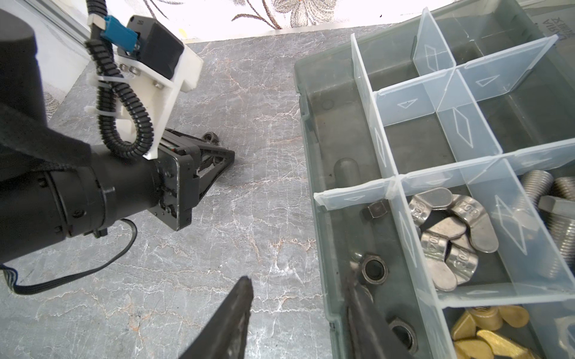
Input: Suppose the camera were aimed squarely at the bolt at x=534, y=183. Which way, left or right, should it pan to center the nut at x=402, y=329?
Output: left
Input: Which way must the camera pan, left or right, for the nut at x=402, y=329 to leave the frame without ever passing the middle?
Output: left
Input: Which way does the bolt at x=534, y=183 travel if it's shoved inward, toward the photo's middle, left or right?
Output: left
